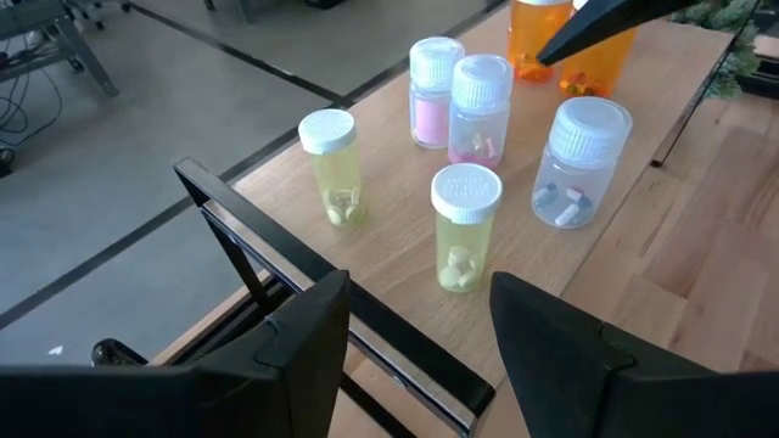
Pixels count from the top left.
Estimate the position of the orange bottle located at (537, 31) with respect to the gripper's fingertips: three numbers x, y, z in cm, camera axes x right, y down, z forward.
[9.3, -15.5, 16.9]
